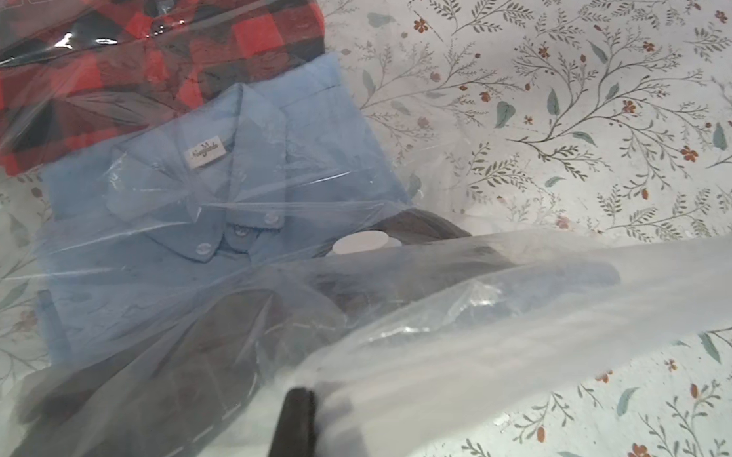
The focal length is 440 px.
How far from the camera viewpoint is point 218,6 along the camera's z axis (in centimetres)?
39.8

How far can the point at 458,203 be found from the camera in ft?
1.365

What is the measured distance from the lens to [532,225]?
42.7 centimetres

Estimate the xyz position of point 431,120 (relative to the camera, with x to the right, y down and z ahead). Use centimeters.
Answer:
(6.2, -10.0, 42.8)

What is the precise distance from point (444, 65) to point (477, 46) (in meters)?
0.046

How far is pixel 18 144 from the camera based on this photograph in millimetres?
338

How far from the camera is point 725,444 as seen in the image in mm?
425

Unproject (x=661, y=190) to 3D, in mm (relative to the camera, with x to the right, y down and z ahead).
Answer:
(291, -39, 465)

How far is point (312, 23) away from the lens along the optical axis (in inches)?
16.36

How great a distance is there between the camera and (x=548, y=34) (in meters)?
0.479

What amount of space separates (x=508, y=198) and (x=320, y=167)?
7.07 inches

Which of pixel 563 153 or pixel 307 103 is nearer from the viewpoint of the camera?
pixel 307 103

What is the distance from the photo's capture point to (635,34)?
50.4 cm

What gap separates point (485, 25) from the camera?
46.5 centimetres

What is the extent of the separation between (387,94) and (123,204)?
0.838 feet

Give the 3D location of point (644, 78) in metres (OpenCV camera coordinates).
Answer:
(0.302, -0.156, 0.492)

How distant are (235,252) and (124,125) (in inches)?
5.61

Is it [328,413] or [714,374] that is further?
[714,374]

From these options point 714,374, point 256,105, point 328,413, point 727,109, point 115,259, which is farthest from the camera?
point 727,109

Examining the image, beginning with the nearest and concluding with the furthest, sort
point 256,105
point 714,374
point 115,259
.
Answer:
point 115,259 → point 256,105 → point 714,374

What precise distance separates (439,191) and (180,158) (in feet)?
0.765

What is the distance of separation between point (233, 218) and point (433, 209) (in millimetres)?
179

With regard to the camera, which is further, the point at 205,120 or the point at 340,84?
the point at 340,84
